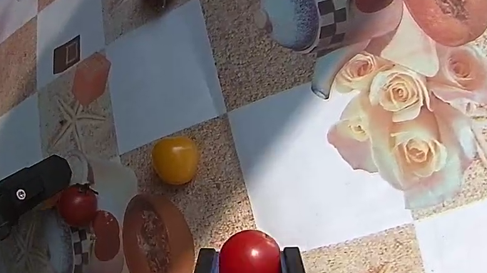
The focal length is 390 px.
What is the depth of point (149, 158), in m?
0.183
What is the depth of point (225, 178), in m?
0.168
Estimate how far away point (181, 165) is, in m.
0.159
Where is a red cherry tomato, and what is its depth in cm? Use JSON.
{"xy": [250, 260], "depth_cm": 11.0}
